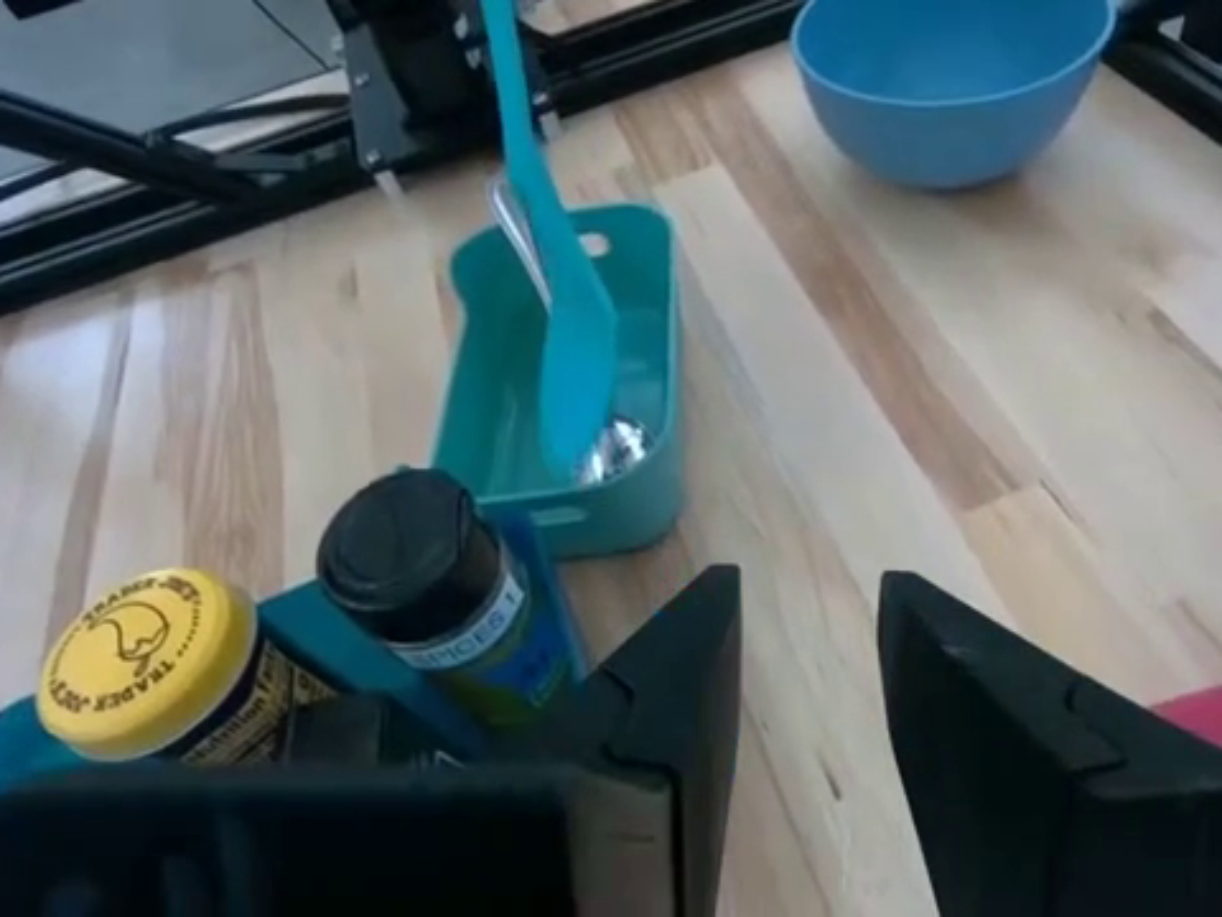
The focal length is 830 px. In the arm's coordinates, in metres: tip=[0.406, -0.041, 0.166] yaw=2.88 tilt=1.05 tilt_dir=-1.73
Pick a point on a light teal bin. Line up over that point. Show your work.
Light teal bin: at (487, 281)
Spot straight below the gripper: (871, 893)
Offset right in the picture ≈ -0.148 m
Offset up in the picture ≈ 0.247 m
Picture right, in the arm's axes = (cos(yaw), sin(yaw)) = (cos(2.88), sin(2.88)) = (-0.966, 0.259)
Picture up, in the arm's axes = (-sin(yaw), cos(yaw)) = (-0.259, -0.966)
Move = offset right · picture right + offset up · picture up = -0.148 · (-0.966, 0.259) + 0.247 · (-0.259, -0.966) = (0.079, -0.277) m
Goal = tip + move = (0.406, -0.041) + (0.079, -0.277) = (0.485, -0.318) m
Length of the move = √(0.079² + (-0.277)²) = 0.288 m
Lined up to begin with (within 0.02 m)? 0.288 ≥ 0.02, so no
